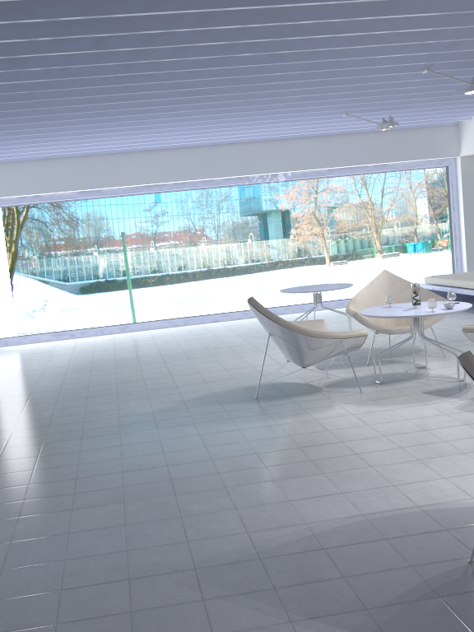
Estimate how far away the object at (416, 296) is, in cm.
556.3
